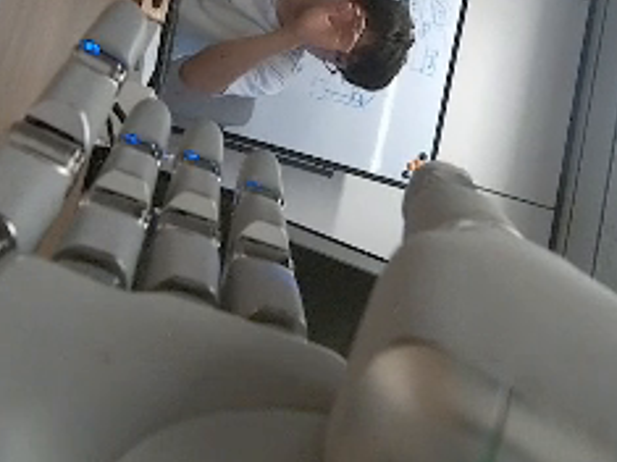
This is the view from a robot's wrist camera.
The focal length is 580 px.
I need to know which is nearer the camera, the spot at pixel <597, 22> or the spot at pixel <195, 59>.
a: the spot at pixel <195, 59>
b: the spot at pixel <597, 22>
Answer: a
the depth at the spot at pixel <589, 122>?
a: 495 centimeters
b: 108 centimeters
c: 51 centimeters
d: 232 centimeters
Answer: d
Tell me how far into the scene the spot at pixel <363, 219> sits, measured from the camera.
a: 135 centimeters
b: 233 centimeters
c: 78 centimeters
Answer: b
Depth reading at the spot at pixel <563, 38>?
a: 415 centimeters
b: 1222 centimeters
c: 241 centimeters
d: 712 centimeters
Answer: c
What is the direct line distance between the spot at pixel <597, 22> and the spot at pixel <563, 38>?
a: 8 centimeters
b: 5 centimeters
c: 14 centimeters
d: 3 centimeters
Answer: c
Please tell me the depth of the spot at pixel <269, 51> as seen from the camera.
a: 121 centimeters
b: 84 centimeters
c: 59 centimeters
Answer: a
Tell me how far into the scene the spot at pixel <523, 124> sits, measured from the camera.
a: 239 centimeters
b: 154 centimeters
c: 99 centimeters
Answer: a
